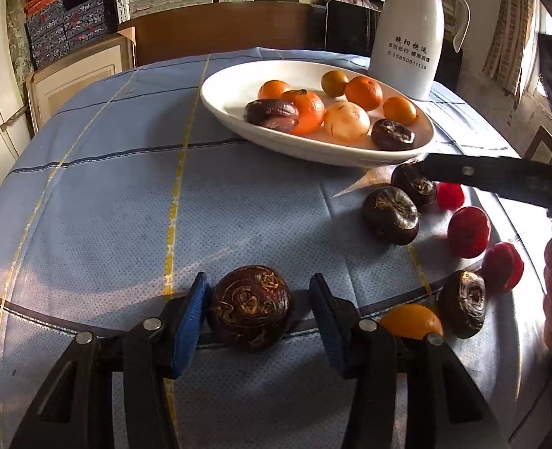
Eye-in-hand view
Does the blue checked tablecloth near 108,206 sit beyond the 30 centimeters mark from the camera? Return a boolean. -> False
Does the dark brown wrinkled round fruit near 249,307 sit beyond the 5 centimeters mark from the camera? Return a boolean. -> True
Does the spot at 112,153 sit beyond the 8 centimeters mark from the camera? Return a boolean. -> True
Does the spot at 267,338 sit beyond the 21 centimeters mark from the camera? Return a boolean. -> False
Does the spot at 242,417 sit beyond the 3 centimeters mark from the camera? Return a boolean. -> True
